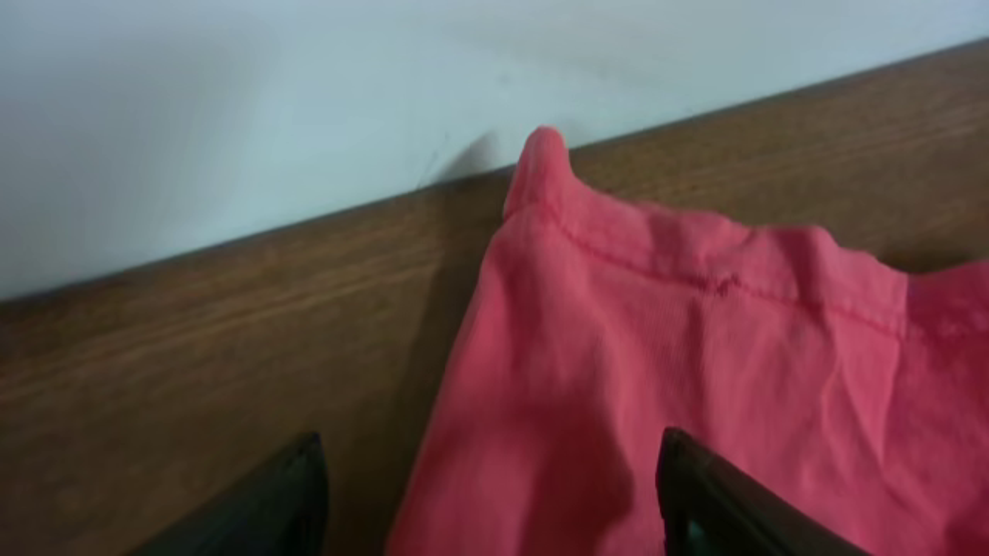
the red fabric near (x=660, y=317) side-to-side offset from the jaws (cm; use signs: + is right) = 4.3
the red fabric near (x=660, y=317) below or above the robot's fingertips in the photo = above
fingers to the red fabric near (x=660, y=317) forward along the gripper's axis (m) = 0.039
